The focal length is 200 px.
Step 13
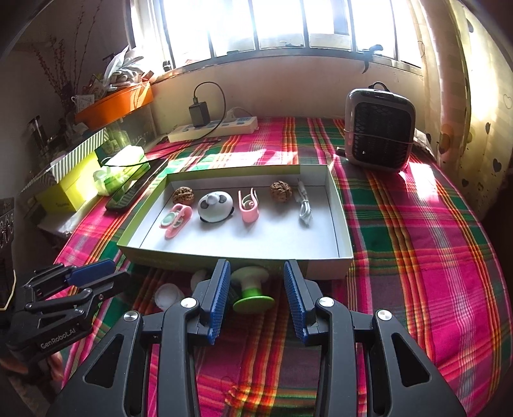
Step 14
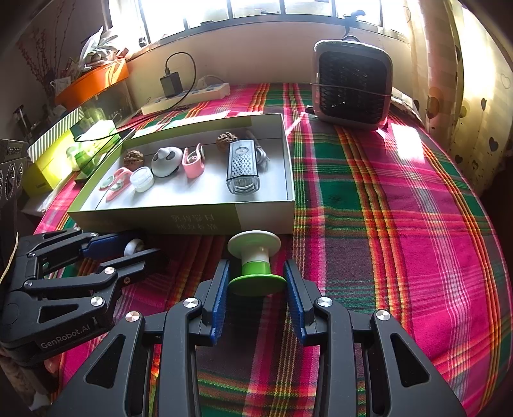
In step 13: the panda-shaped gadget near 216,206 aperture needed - 0.05 meters
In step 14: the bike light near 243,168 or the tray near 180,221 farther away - the bike light
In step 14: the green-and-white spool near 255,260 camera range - 0.11 meters
